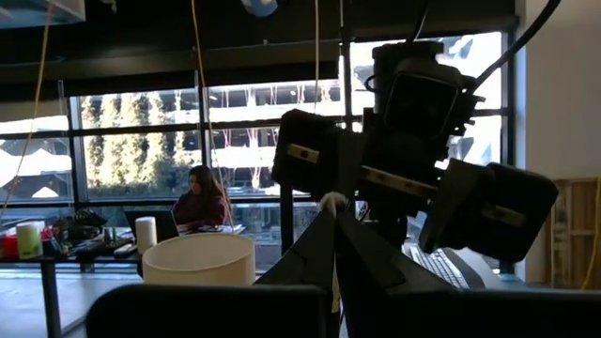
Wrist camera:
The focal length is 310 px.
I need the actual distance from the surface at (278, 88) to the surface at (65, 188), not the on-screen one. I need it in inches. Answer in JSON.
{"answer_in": 108.0}
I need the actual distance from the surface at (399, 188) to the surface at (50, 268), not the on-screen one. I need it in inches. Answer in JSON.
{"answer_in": 111.6}
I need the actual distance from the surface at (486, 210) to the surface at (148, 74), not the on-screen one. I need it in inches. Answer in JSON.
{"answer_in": 143.8}
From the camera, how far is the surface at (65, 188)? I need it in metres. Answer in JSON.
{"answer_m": 3.505}
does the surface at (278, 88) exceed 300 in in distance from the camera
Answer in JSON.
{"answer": false}
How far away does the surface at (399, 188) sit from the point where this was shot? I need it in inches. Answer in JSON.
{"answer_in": 8.5}
